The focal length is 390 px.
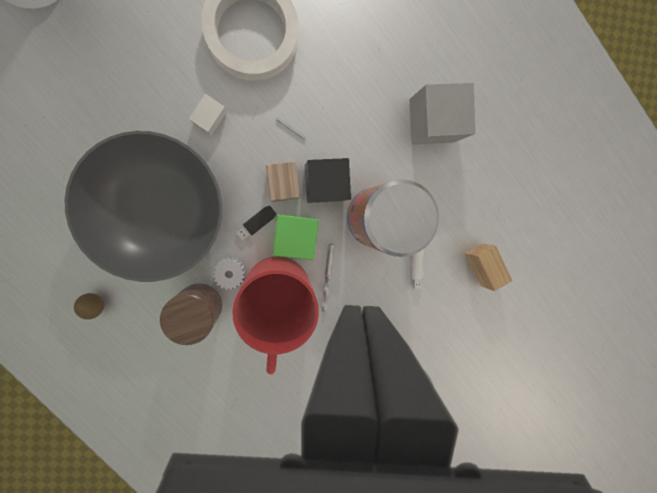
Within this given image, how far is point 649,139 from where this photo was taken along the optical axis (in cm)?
51.4

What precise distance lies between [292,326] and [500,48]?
0.418 meters

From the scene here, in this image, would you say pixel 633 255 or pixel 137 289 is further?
pixel 633 255

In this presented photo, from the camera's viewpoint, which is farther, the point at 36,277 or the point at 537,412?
the point at 537,412

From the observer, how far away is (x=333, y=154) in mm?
467

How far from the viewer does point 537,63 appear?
0.487 meters

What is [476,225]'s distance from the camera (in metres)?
0.496

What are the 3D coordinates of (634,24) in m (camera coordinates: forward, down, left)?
(1.296, -0.736, -1.014)

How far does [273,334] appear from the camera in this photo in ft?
1.354

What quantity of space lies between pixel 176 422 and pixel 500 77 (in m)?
0.579

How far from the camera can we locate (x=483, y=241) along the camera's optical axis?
0.499 meters

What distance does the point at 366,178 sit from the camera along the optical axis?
474mm

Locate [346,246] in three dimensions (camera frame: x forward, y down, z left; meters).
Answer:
(0.479, 0.001, -0.022)

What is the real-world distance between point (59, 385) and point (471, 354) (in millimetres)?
502

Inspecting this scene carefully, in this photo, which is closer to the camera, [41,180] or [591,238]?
[41,180]

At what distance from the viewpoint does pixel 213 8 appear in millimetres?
415

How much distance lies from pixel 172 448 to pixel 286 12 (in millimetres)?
522
